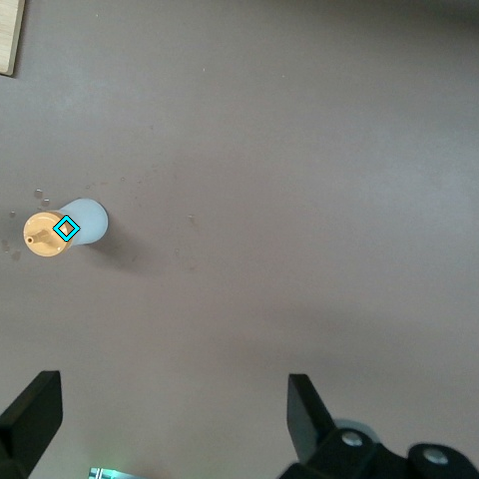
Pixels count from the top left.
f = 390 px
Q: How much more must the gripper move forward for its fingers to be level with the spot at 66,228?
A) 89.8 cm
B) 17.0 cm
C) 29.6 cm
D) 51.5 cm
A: C) 29.6 cm
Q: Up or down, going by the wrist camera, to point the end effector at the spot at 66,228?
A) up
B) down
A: A) up
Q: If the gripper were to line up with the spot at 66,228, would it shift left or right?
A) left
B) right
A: A) left
